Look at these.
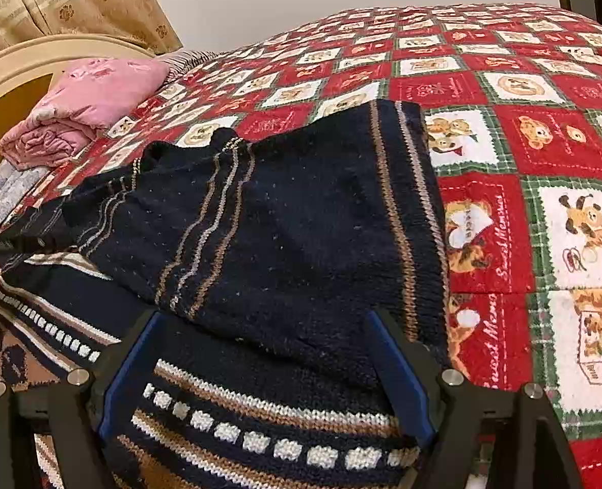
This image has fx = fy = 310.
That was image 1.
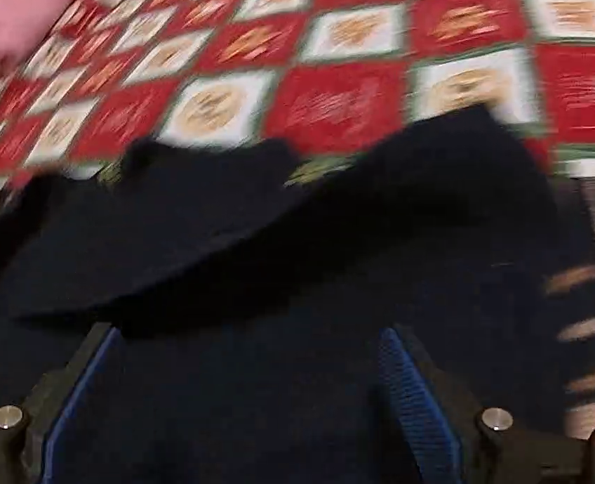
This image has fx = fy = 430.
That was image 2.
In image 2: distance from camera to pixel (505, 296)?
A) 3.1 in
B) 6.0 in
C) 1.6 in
B
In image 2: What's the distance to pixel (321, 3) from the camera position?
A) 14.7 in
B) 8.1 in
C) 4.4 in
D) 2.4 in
A
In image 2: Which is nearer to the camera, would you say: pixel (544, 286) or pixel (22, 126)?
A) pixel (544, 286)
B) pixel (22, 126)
A
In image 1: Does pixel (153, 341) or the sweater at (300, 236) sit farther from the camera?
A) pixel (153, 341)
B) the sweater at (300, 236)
B
